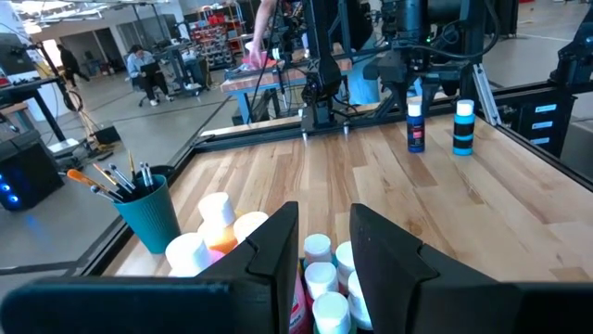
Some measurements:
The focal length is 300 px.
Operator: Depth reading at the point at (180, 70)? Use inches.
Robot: 185.7 in
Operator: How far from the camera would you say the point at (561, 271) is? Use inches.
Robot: 12.5 in
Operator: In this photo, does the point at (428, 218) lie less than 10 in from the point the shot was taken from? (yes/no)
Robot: no
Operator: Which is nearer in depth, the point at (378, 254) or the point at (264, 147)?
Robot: the point at (378, 254)
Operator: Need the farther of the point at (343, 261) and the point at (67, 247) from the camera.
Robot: the point at (67, 247)
